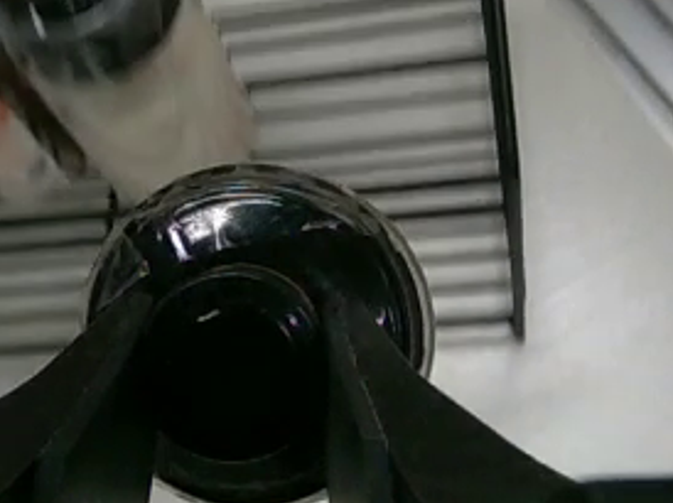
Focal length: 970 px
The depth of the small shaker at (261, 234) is 15.6 centimetres.
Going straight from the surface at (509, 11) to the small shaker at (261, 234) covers 43.1 centimetres.
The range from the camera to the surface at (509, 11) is 55.0 centimetres.
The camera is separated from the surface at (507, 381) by 46.9 centimetres.
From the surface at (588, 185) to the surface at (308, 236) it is 37.1 centimetres.
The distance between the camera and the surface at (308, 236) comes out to 15.8 centimetres.
